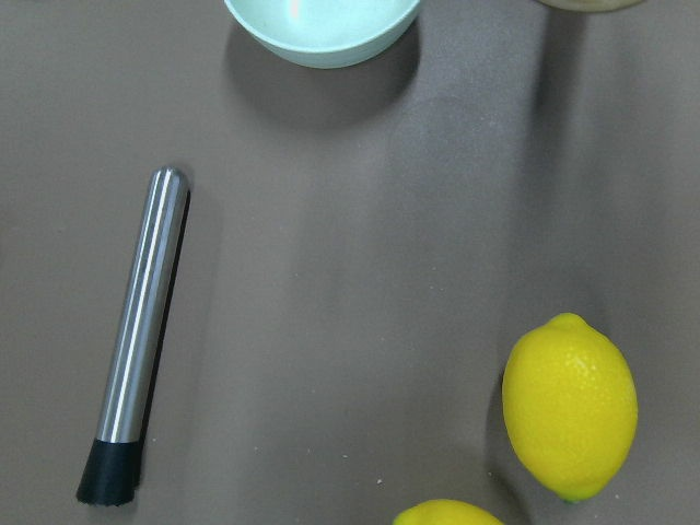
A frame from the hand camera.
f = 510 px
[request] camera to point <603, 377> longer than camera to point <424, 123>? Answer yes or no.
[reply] No
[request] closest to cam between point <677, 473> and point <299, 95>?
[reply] point <677, 473>
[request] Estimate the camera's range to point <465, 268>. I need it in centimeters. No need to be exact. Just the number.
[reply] 31
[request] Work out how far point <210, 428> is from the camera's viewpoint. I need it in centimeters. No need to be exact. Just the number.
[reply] 32
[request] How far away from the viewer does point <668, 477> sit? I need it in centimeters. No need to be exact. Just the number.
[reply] 28
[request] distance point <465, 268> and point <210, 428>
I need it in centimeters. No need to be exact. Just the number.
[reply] 19
